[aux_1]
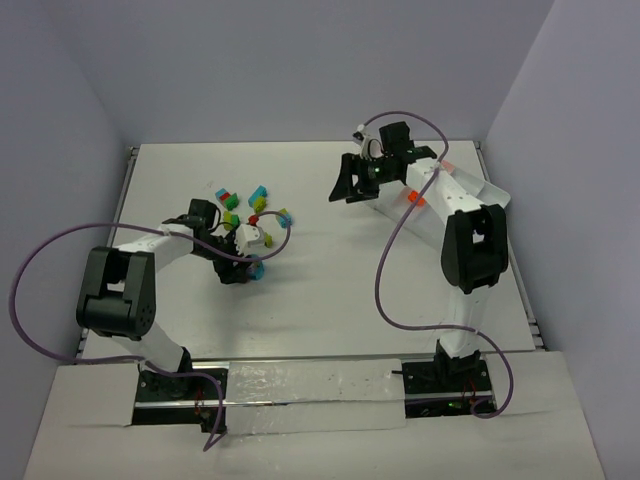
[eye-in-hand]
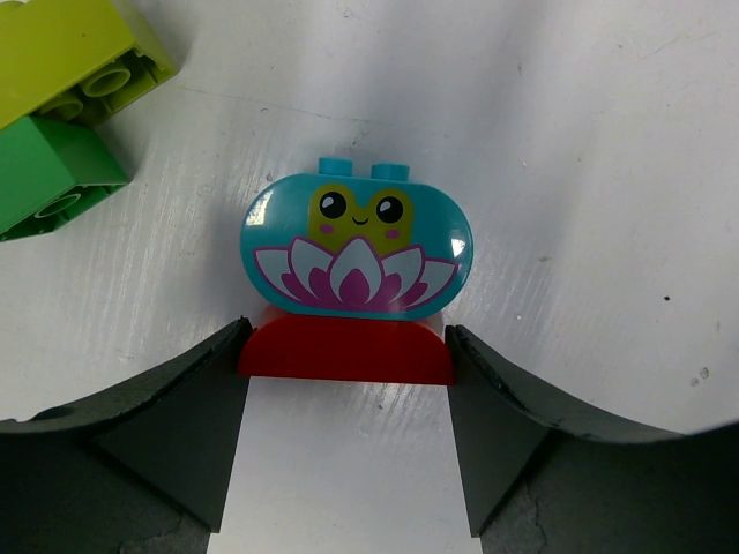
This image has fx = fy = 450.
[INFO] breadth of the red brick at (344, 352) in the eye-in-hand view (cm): 2
